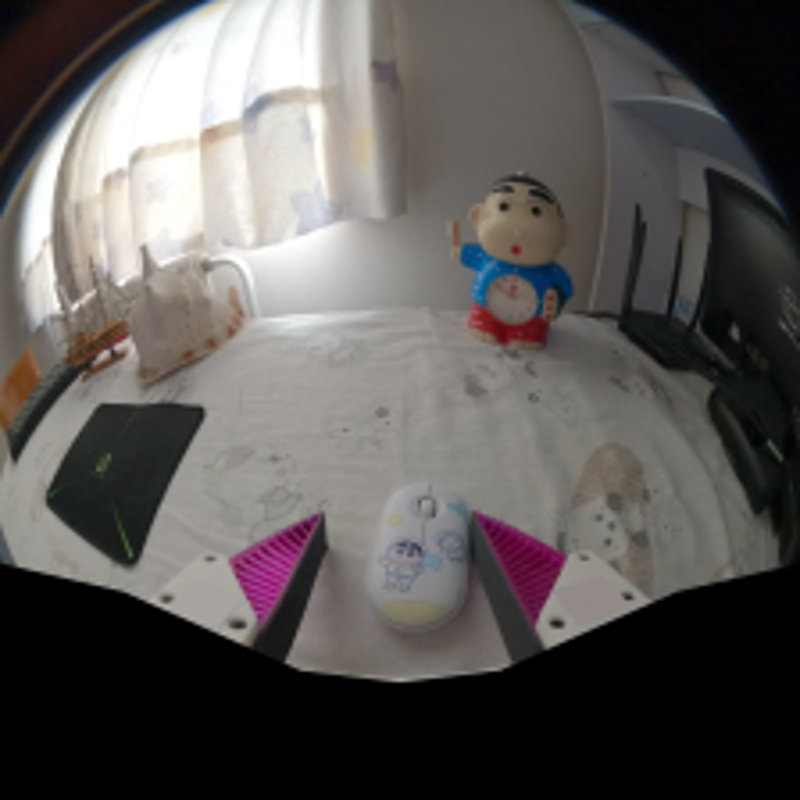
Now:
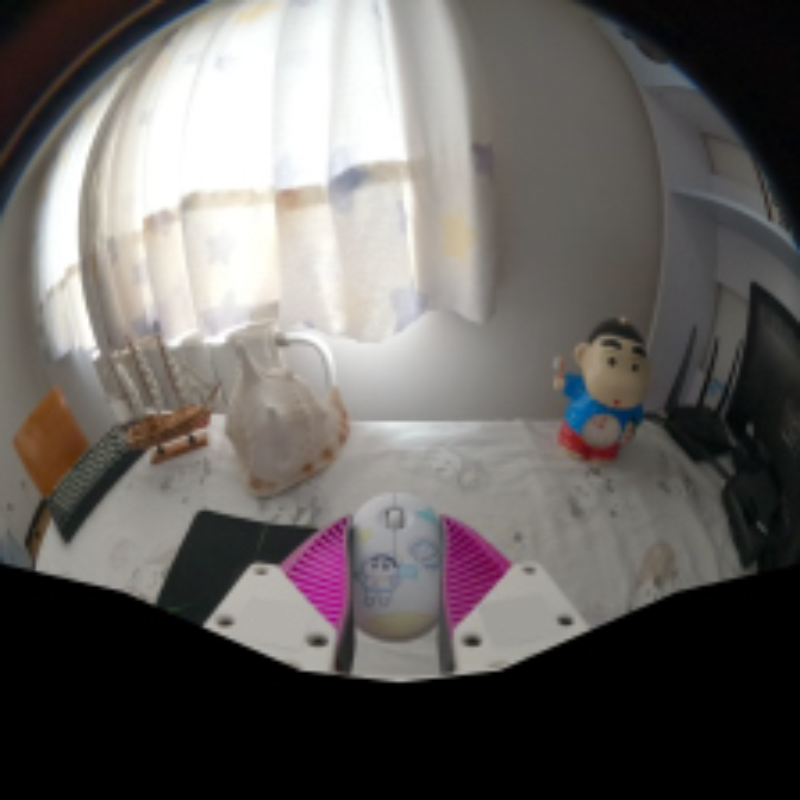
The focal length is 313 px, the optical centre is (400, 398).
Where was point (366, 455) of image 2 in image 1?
[247, 342]
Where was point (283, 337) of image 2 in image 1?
[209, 261]
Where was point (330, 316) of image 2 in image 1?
[243, 230]
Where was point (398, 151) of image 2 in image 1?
[307, 81]
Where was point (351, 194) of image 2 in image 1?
[257, 117]
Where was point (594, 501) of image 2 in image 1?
[504, 382]
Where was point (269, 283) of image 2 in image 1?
[198, 215]
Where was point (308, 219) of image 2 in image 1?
[226, 148]
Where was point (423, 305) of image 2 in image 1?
[335, 214]
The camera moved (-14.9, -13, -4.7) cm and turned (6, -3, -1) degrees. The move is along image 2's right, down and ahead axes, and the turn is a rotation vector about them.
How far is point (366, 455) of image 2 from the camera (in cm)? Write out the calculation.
Same point in image 1: (247, 342)
Lens distortion: too large to triangulate
Depth ≈ 48.3 cm
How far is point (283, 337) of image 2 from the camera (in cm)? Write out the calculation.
Same point in image 1: (209, 261)
Lens distortion: too large to triangulate
Depth ≈ 69.6 cm
